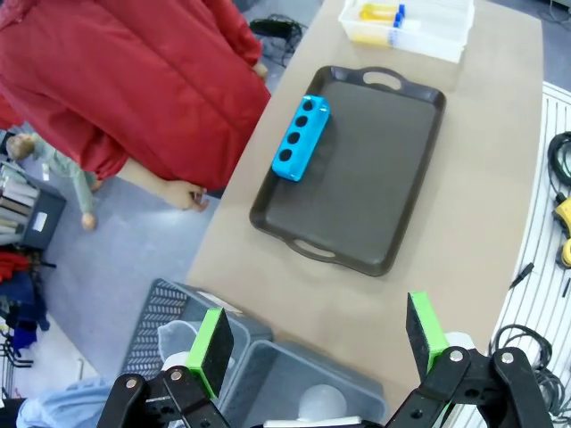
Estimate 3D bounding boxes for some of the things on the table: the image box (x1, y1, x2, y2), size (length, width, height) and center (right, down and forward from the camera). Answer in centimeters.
1. dark brown serving tray: [250, 66, 446, 276]; [42.0, 28.4, 1.9]; [13.2, -11.5, 61.1] cm

